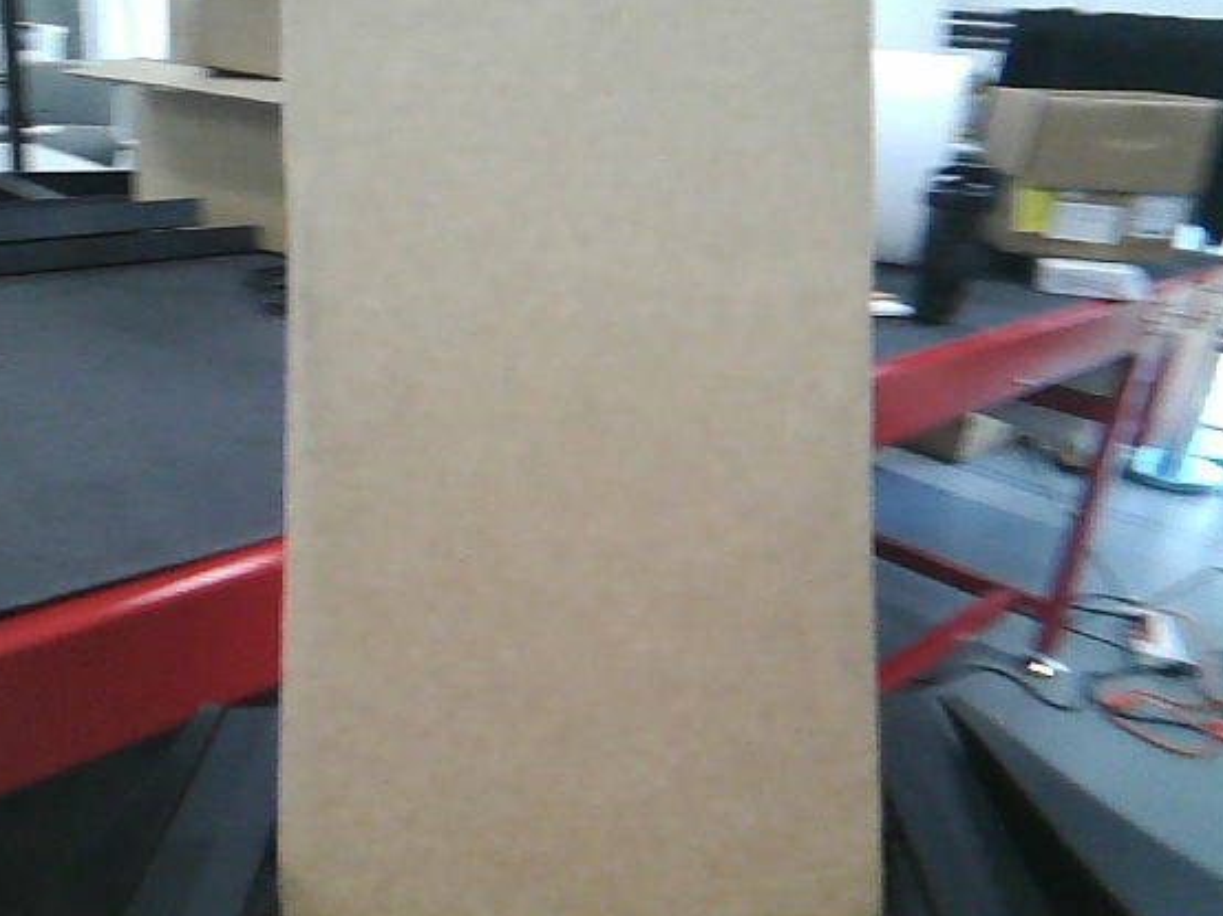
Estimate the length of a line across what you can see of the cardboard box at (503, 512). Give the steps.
Real size ~ 4.8 cm
Endpoints: (285, 512), (868, 512)
Apparent size = 868 - 285 = 583 px
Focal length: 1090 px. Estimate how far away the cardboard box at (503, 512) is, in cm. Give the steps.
Distance from the camera = focal length * real size / apparent size = 1090 * 4.8 / 583 = 9.0 cm
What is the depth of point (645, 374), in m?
0.088
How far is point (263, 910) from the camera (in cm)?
8.3
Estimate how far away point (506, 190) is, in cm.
8.8
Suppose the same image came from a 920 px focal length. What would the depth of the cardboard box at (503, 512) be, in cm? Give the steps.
Distance from the camera = focal length * real size / apparent size = 920 * 4.8 / 583 = 7.6 cm
